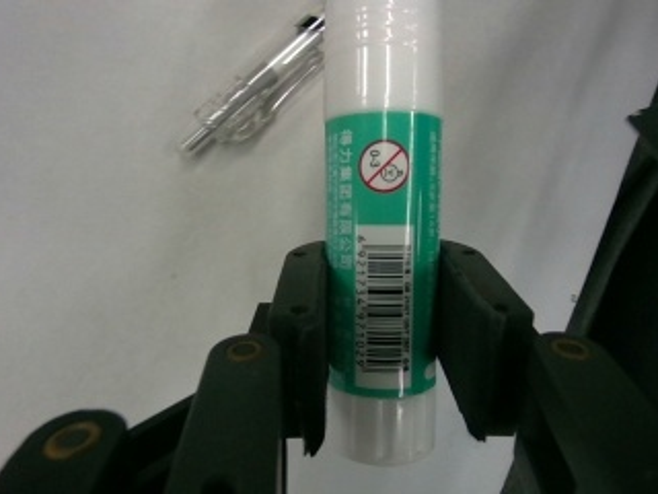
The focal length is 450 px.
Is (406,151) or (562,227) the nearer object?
(406,151)

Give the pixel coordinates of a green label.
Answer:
(381,206)

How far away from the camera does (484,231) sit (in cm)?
16.6

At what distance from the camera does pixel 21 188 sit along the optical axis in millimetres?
134

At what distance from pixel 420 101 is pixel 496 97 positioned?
0.357 ft

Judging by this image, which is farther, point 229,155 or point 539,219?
point 539,219

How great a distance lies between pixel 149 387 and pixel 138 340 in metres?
0.015

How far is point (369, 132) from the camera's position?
0.074 meters

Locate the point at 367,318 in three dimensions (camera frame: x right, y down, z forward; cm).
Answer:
(0.7, 1.2, 7.7)

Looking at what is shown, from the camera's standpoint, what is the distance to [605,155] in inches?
6.93

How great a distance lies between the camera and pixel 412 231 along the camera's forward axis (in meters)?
0.075

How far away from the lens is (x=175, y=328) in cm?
14.4

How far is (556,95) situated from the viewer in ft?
0.560

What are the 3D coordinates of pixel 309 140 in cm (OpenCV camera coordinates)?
(-0.6, -3.6, 15.2)

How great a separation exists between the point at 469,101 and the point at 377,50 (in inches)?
4.08

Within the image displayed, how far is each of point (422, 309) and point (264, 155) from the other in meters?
0.090

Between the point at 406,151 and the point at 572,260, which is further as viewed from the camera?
the point at 572,260

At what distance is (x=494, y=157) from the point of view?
0.544 feet
